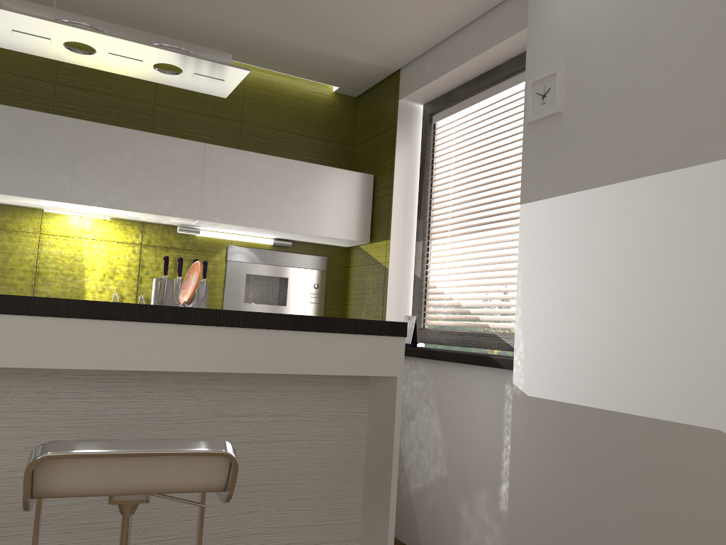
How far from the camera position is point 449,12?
3082mm

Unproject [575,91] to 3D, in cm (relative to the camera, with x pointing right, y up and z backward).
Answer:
(79, 67, -235)

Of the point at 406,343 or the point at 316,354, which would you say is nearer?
the point at 316,354

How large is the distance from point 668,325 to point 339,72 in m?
2.65

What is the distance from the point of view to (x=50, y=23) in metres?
1.95

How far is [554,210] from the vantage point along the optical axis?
238cm

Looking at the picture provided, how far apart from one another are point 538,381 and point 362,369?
695 millimetres

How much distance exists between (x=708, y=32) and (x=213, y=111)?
9.08 ft

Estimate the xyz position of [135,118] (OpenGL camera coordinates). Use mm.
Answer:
(-1312, 884, -3620)

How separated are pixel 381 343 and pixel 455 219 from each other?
392 inches

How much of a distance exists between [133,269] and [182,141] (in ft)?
2.57

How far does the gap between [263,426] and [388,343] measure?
530 millimetres

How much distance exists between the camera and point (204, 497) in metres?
1.65

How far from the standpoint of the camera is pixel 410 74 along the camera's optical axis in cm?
369

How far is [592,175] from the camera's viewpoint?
7.34 feet

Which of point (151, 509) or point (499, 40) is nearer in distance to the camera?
point (151, 509)

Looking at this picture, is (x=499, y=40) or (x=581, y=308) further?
(x=499, y=40)

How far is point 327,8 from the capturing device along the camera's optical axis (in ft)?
10.2

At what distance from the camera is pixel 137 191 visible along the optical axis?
3287mm

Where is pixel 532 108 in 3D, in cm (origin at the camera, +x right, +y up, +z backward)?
(68, 66, -253)

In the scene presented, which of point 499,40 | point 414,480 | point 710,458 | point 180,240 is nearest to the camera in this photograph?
point 710,458

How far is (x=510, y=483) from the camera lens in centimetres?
246

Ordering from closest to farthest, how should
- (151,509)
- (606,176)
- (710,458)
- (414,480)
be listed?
1. (710,458)
2. (151,509)
3. (606,176)
4. (414,480)
